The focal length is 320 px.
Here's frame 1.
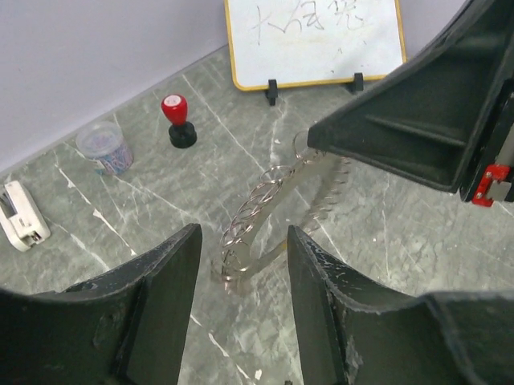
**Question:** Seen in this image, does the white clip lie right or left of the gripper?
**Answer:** Left

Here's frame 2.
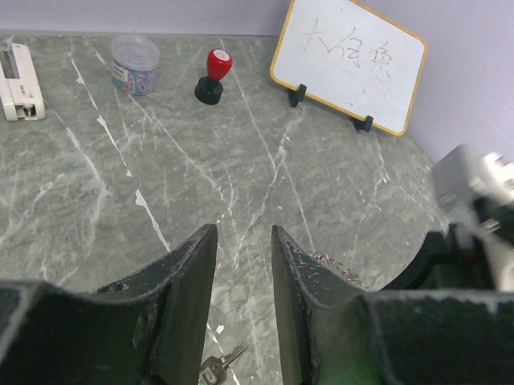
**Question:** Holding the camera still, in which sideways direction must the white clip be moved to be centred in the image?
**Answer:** Right

